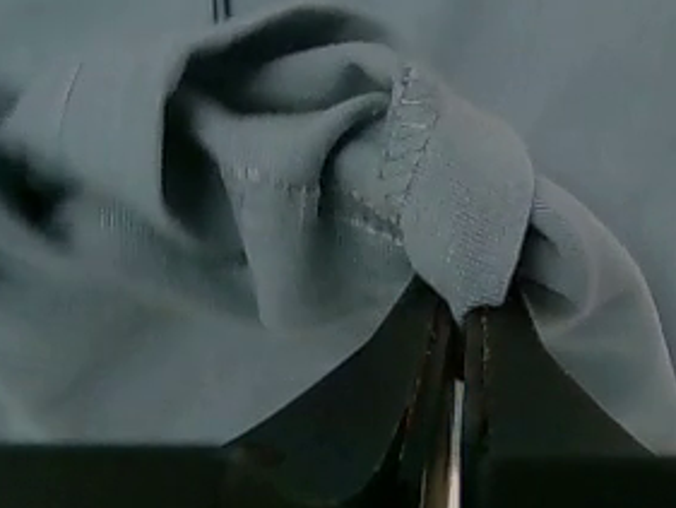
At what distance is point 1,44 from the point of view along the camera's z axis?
1.003ft

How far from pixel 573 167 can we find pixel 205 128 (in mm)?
118

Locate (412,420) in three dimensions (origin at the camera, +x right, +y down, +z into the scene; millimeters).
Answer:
(7, 15, 88)

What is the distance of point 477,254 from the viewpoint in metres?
0.129

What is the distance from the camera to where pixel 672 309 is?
23.2cm

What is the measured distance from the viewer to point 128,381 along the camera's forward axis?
0.239m

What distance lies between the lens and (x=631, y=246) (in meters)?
0.235

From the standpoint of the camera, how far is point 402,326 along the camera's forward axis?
0.114 meters

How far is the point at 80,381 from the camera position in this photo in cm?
24.1

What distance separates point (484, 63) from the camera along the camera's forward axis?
250mm

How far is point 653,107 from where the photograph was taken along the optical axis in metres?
0.233

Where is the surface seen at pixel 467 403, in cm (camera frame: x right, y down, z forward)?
(1.3, 1.4, 9.1)

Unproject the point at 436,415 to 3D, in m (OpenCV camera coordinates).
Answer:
(0.009, 0.015, 0.088)

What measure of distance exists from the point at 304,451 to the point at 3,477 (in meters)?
0.045

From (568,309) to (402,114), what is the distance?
0.040 metres
